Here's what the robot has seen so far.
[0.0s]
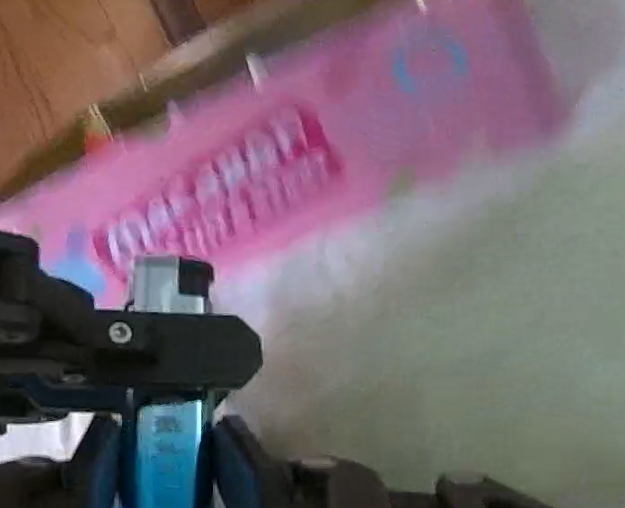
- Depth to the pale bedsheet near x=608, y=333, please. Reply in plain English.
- In camera coordinates, the pale bedsheet near x=608, y=333 has a depth of 140 millimetres.
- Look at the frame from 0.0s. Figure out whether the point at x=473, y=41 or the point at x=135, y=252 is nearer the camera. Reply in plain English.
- When the point at x=135, y=252 and the point at x=473, y=41 are compared by distance to the camera, the closer is the point at x=473, y=41.
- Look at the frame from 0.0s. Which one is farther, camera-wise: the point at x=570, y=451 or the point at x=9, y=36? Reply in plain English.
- Of the point at x=570, y=451 and the point at x=9, y=36, the one with the larger depth is the point at x=9, y=36.
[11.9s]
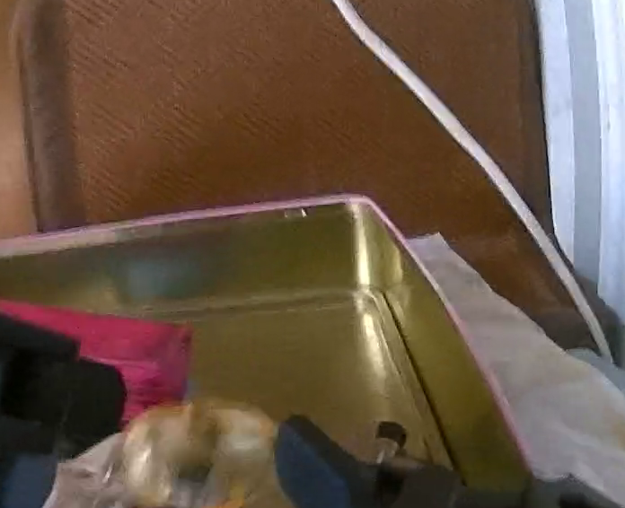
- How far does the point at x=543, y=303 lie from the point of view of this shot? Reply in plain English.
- The camera sees the point at x=543, y=303 at a depth of 437 millimetres.
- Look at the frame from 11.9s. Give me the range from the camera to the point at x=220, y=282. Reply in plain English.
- The estimated depth of the point at x=220, y=282 from the camera is 398 millimetres.
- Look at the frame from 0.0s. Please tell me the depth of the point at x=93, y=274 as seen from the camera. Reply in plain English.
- The distance from the camera to the point at x=93, y=274 comes out to 269 millimetres.
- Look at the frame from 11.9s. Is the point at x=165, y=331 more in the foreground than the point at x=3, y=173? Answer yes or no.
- yes
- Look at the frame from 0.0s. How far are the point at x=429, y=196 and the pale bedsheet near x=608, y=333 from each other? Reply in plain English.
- The distance separating the point at x=429, y=196 and the pale bedsheet near x=608, y=333 is roughly 109 millimetres.
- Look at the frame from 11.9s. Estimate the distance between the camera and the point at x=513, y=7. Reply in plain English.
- The camera is separated from the point at x=513, y=7 by 442 millimetres.
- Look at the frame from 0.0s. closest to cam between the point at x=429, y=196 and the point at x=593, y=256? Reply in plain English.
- Of the point at x=429, y=196 and the point at x=593, y=256, the one in front from the camera's view is the point at x=593, y=256.
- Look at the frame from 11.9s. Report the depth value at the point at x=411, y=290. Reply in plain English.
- Judging by eye, the point at x=411, y=290 is 305 millimetres from the camera.
